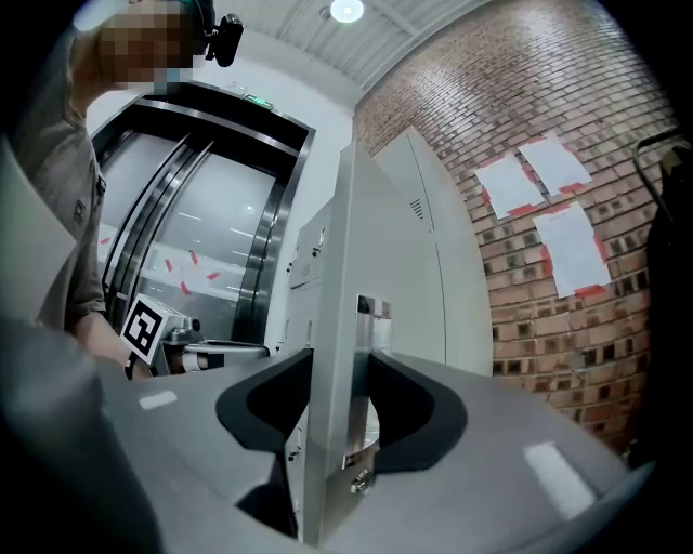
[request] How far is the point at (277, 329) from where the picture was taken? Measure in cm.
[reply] 88.2 centimetres
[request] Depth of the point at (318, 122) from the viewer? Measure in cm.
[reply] 172.1 centimetres
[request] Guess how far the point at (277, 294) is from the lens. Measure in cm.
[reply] 93.3 centimetres
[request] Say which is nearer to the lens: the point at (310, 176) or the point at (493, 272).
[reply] The point at (493, 272)
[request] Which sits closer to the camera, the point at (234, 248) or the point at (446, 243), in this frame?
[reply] The point at (446, 243)
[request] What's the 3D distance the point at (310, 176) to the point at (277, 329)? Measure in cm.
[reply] 128.3 centimetres
